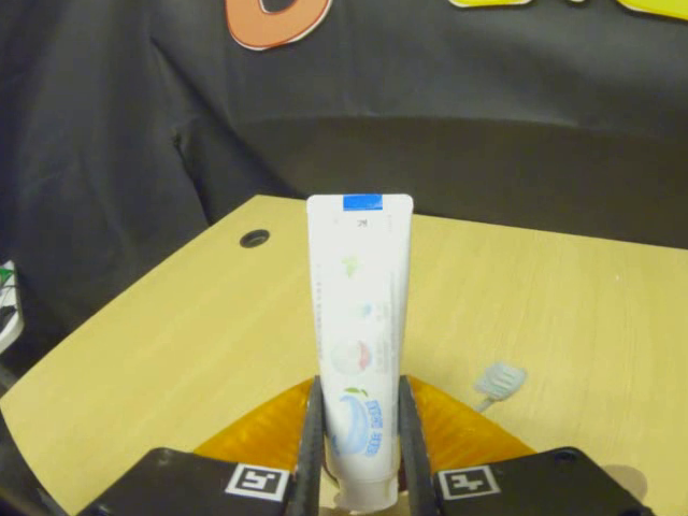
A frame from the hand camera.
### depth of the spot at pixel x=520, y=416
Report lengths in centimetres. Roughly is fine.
23 centimetres

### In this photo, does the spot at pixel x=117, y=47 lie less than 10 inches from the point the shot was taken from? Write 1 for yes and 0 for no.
0

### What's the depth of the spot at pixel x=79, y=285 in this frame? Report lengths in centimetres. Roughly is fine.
95 centimetres

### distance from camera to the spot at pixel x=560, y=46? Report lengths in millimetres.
267 millimetres

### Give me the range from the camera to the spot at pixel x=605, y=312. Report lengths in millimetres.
288 millimetres

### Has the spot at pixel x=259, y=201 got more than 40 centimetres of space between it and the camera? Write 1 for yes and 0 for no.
1

